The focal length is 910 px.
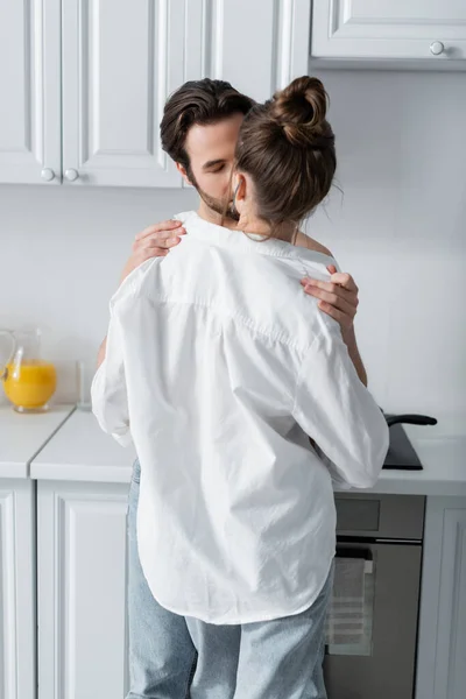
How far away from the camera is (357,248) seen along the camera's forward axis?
2510 millimetres

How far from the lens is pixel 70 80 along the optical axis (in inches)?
83.4

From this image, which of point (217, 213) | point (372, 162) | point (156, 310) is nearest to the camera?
point (156, 310)

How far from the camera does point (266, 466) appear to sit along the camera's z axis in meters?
1.40

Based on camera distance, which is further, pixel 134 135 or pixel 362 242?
pixel 362 242

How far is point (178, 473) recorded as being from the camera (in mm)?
1444

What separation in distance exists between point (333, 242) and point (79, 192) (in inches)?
28.2

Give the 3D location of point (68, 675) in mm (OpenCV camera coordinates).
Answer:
(-396, 782, 2186)

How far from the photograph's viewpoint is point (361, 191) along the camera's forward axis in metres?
2.48

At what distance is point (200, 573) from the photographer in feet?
4.90

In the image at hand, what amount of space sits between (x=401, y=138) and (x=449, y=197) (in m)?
0.21

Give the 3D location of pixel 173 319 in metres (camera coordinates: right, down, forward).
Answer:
(-0.09, -0.04, 1.37)

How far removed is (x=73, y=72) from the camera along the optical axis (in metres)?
2.11

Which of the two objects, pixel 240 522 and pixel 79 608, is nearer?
pixel 240 522

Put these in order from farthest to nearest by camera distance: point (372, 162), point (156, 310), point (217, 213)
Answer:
point (372, 162), point (217, 213), point (156, 310)

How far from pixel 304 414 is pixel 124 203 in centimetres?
131

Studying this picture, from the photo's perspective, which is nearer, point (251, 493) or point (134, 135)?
point (251, 493)

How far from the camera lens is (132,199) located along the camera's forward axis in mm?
2516

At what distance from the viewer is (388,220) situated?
2492mm

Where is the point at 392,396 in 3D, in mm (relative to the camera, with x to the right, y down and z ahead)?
(450, 133, 2572)

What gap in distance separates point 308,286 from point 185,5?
0.99m

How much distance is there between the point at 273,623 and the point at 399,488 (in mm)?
620

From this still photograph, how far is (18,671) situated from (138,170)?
48.3 inches
